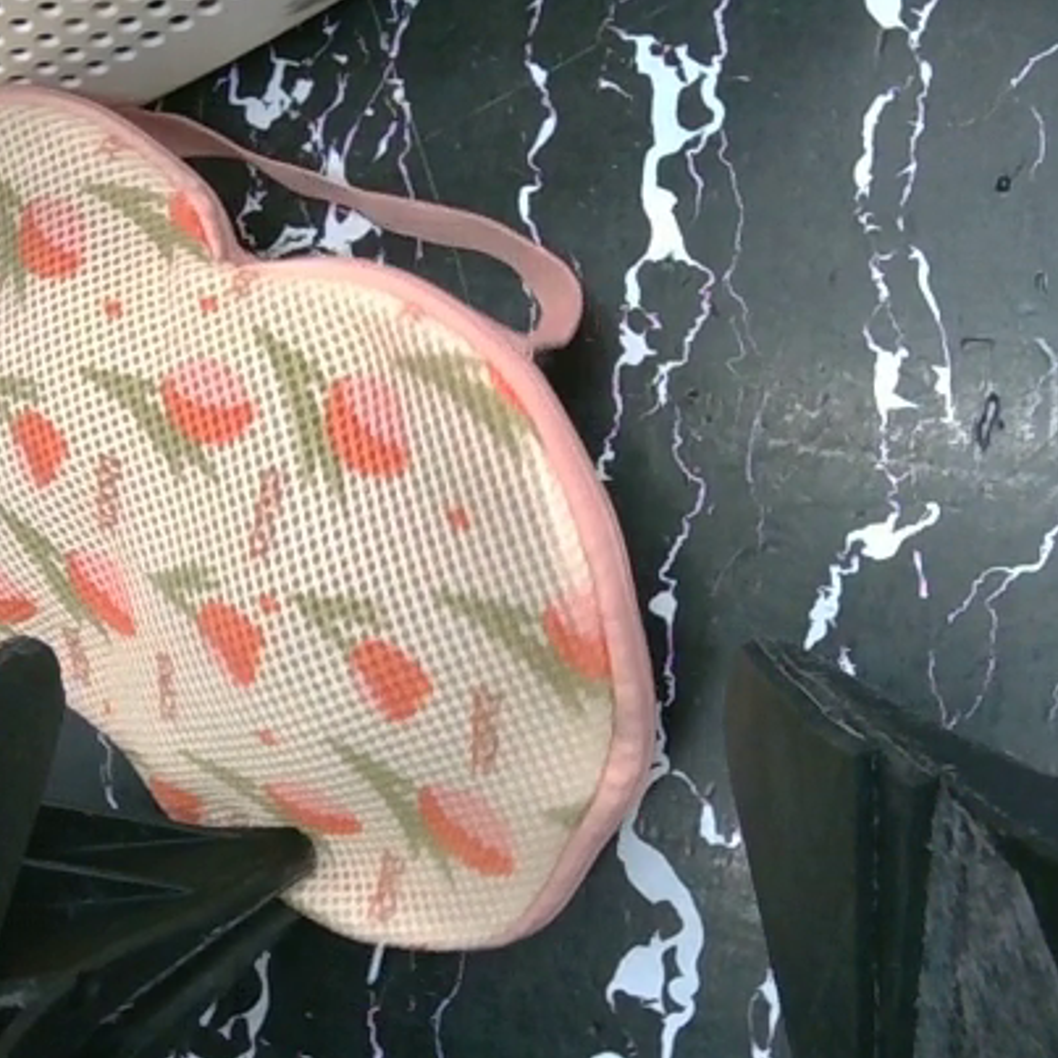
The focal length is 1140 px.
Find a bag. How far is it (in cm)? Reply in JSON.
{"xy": [198, 460], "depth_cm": 28.7}
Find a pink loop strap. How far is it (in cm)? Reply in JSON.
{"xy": [437, 224], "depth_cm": 32.8}
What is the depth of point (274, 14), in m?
0.331
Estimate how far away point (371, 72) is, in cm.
34.0
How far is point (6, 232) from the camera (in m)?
0.318
